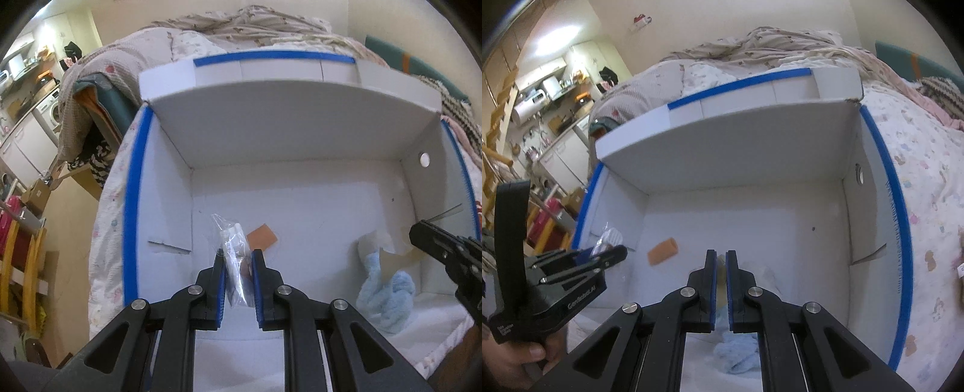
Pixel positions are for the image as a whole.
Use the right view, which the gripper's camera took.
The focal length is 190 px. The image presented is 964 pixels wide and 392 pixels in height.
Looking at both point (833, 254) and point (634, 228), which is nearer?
point (833, 254)

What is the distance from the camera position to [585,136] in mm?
2029

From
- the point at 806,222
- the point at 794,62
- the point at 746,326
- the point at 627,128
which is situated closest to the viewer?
the point at 746,326

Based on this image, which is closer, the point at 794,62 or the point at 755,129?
the point at 755,129

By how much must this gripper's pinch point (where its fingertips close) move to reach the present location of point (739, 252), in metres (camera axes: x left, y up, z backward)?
(-0.021, -0.017, -0.095)

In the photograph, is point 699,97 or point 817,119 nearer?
point 817,119

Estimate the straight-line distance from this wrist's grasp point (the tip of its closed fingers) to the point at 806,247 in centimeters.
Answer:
11.6

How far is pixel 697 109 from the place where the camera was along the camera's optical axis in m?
0.377

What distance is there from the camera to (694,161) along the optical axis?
0.222 m

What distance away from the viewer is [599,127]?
1.442 ft

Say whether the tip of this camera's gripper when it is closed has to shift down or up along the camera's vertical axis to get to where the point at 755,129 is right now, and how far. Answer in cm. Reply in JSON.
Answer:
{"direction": "up", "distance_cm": 11.2}

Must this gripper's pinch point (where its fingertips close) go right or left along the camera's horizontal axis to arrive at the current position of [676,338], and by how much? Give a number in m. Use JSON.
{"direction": "left", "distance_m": 0.016}

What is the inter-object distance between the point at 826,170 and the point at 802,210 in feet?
0.186

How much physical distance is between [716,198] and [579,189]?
225.1 cm

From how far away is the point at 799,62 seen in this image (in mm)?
660

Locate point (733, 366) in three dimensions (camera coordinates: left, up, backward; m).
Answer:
(-0.010, -0.131, -0.114)

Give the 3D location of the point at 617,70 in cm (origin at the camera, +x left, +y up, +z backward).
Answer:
(196.6, 261.3, -232.1)

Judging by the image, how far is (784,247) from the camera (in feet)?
0.672

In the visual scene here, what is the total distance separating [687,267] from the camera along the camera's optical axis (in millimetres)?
243

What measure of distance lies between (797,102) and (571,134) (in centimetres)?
295.9

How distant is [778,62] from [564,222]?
2.097 metres

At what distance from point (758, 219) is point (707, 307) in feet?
0.563

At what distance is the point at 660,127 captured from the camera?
38.0 centimetres

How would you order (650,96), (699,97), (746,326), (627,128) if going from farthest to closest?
(650,96), (699,97), (627,128), (746,326)

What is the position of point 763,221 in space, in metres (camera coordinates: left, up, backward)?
(-0.053, -0.015, -0.229)

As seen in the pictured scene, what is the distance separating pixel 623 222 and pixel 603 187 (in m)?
0.068

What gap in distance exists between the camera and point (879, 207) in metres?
0.102
